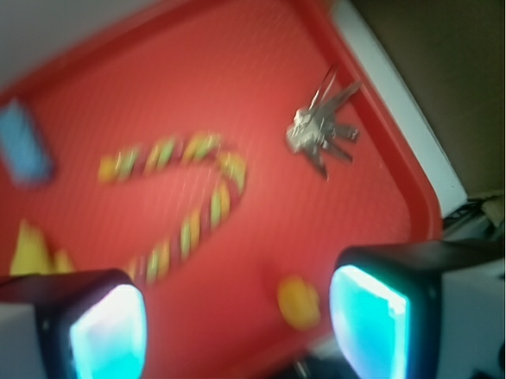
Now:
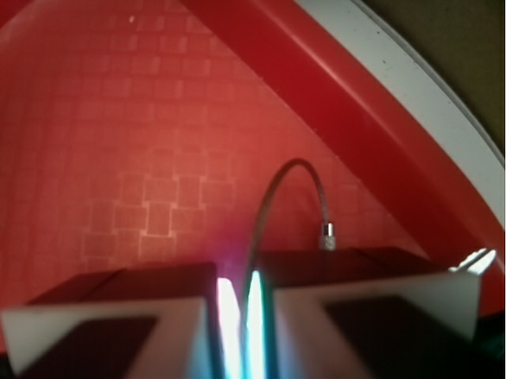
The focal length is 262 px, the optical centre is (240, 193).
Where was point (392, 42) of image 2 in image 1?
[377, 50]
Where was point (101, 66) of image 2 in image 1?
[262, 35]
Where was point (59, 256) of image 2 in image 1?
[237, 92]
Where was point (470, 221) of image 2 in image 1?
[376, 109]
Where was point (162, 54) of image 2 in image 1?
[284, 36]
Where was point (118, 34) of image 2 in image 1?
[269, 24]
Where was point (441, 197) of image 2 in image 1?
[367, 99]
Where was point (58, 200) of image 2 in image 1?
[240, 75]
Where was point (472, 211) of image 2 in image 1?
[377, 106]
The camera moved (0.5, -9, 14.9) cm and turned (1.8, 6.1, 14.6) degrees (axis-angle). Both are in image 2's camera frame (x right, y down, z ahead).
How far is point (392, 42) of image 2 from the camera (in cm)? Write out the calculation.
Same point in image 1: (377, 50)
Lens distortion: too large to triangulate
Depth by eye ≈ 9.8 cm
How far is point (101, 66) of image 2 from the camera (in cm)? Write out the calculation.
Same point in image 1: (262, 35)
Lens distortion: too large to triangulate
Depth by eye ≈ 8.0 cm
